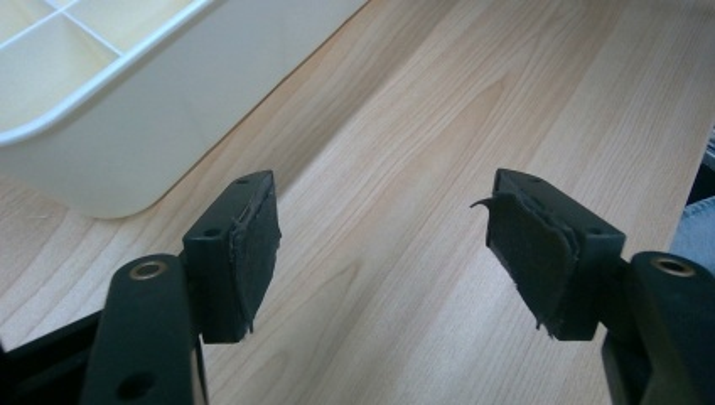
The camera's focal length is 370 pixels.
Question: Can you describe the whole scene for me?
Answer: Two black gripper fingers with worn pads reach over a light wood-grain surface. A cream-coloured container with dividers sits at the upper left, and a bit of blue fabric shows at the right edge.

Question: Do you think the spot at pixel (577, 56) or the spot at pixel (32, 257) is closer to the camera?
Answer: The spot at pixel (32, 257)

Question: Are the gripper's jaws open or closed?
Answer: The jaws are open, with a wide gap between them.

Question: Need depth of the wooden desk at (439, 127) from the camera.
Answer: Approx. 20.1 centimetres

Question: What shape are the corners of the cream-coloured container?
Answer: Smoothly rounded

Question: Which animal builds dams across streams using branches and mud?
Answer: The beaver builds dams across streams.

Question: Say which is more distant from the camera: the spot at pixel (270, 373) or the spot at pixel (614, 129).
Answer: The spot at pixel (614, 129)

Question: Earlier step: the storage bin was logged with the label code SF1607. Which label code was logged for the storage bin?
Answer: The storage bin was logged with the code SF1607.

Question: Looking at this photo, what's the depth of the spot at pixel (360, 36)?
Answer: Approx. 22.0 centimetres

